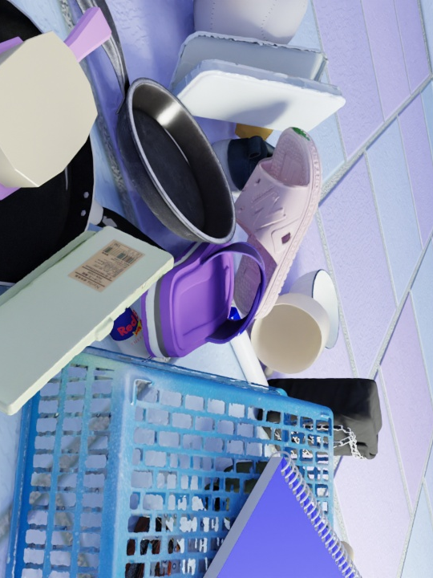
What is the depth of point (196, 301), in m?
0.730
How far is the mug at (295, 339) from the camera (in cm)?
99.0
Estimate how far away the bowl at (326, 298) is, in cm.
109.1
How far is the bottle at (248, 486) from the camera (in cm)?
85.9
